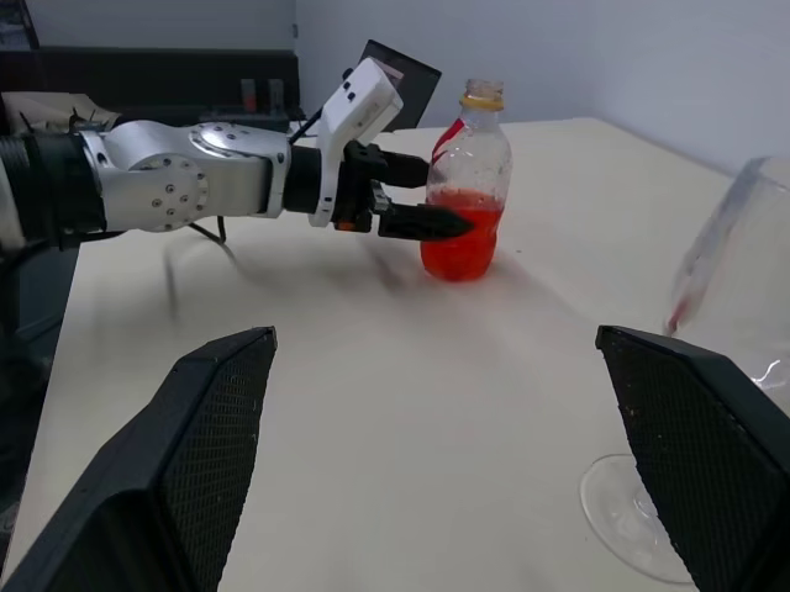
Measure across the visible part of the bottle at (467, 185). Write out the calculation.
Actual span ~ 15.0 cm
Opposite edges: (448, 281), (488, 81)
Span in pixels = sqrt((488 - 448)**2 + (281 - 81)**2) = 204 px
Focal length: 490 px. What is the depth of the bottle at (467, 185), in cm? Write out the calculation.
Depth = focal length * actual span / span in pixels = 490 * 15.0 / 204 = 36.0 cm
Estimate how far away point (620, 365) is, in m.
0.10
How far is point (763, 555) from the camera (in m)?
0.06
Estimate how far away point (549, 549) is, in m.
0.22
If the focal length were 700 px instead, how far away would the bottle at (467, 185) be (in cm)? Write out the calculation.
Depth = focal length * actual span / span in pixels = 700 * 15.0 / 204 = 51.5 cm
